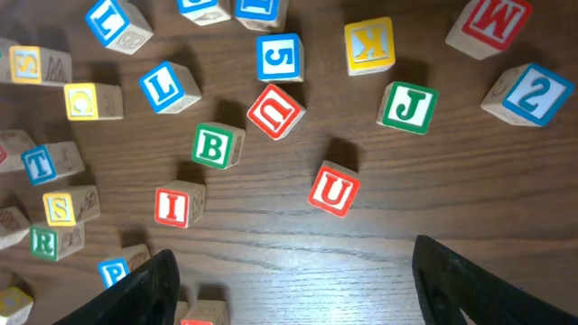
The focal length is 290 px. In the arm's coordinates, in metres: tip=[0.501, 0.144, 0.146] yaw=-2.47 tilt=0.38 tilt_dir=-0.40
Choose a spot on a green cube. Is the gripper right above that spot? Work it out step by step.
Green cube: pixel (410, 99)
Where the gripper would land: (318, 193)
Error right in the image: about 0.059 m
Error up in the image: about 0.067 m
Image right, in the arm's axes = (cos(yaw), sin(yaw)) = (cos(-2.47), sin(-2.47)) = (-0.783, -0.622)
Image up, in the arm's axes = (-sin(yaw), cos(yaw)) = (0.622, -0.783)
Move = error right * image right + error up * image up = 0.059 * (-0.783, -0.622) + 0.067 * (0.622, -0.783) = (-0.005, -0.089) m
New position = tip + move = (0.501, 0.144) + (-0.005, -0.089) = (0.496, 0.055) m
Length of the move = sqrt((-0.005)^2 + (-0.089)^2) = 0.089 m
Lined up (within 0.02 m)? 0.089 >= 0.02, so no
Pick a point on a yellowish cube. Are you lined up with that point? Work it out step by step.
Yellowish cube: pixel (370, 48)
Where the gripper would land: (318, 193)
Error right in the image: about 0.033 m
Error up in the image: about 0.100 m
Image right, in the arm's axes = (cos(yaw), sin(yaw)) = (cos(-2.47), sin(-2.47)) = (-0.783, -0.622)
Image up, in the arm's axes = (-sin(yaw), cos(yaw)) = (0.622, -0.783)
Move = error right * image right + error up * image up = 0.033 * (-0.783, -0.622) + 0.100 * (0.622, -0.783) = (0.036, -0.099) m
New position = tip + move = (0.501, 0.144) + (0.036, -0.099) = (0.537, 0.045) m
Length of the move = sqrt(0.036^2 + (-0.099)^2) = 0.105 m
Lined up (within 0.02 m)? 0.105 >= 0.02, so no
